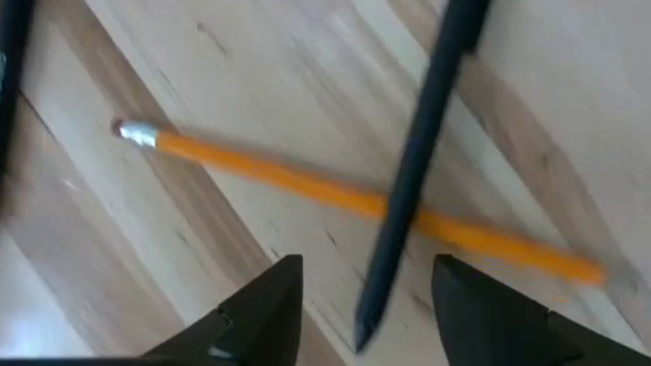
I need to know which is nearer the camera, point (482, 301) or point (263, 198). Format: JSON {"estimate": "point (482, 301)"}
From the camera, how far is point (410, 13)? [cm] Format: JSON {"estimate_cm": 14.2}
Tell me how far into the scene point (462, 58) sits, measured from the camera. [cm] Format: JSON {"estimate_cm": 13.7}
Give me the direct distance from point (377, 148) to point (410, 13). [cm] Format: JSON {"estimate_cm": 4.5}
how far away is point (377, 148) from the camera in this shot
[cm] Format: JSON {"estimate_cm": 14.6}
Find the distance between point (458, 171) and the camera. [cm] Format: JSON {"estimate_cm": 14.0}
